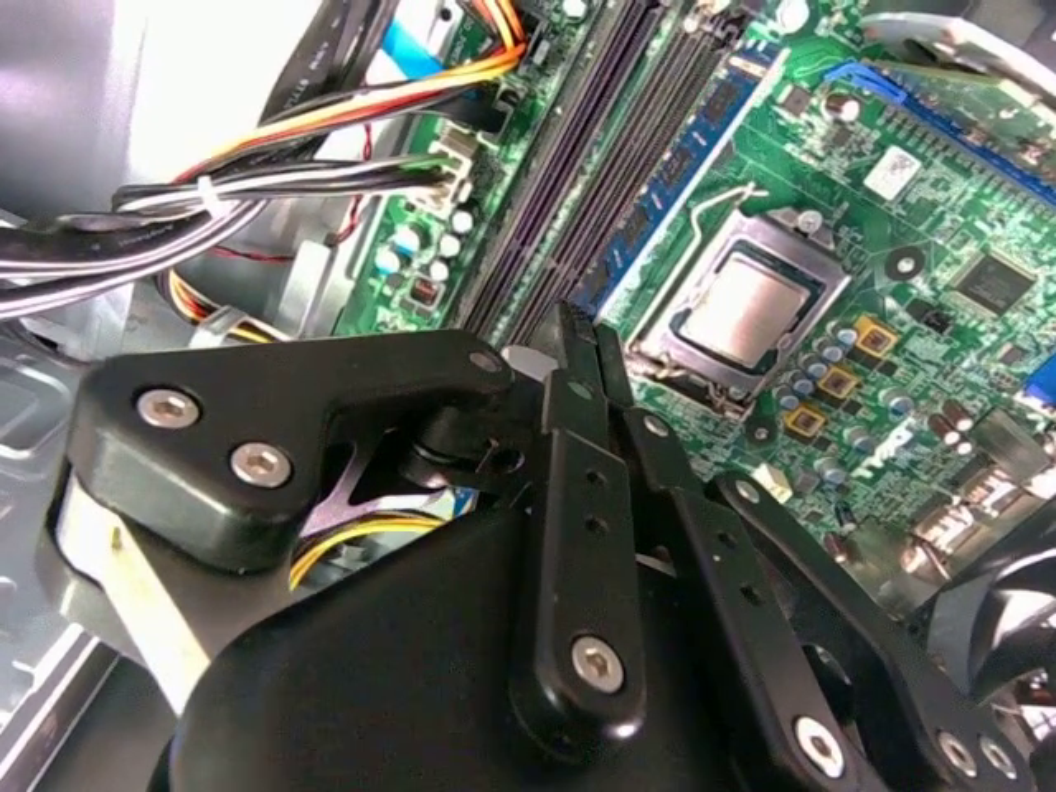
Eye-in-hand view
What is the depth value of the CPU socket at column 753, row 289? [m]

I'd say 0.209 m.

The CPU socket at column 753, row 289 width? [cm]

I'd say 6.4 cm.

